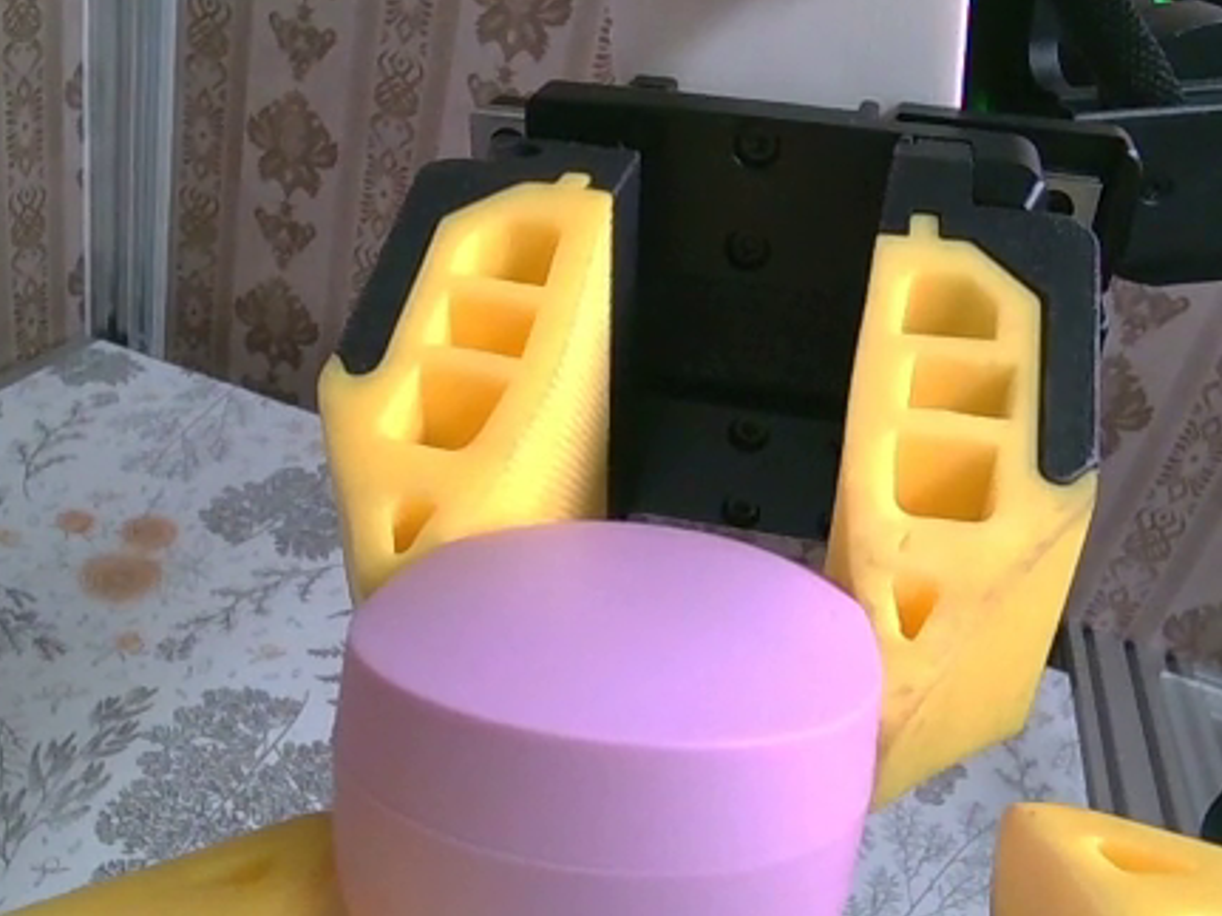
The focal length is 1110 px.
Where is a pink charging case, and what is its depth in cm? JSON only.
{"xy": [608, 733], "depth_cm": 6.4}
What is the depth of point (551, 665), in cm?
7.2
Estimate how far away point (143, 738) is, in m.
0.490
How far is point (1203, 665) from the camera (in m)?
0.761
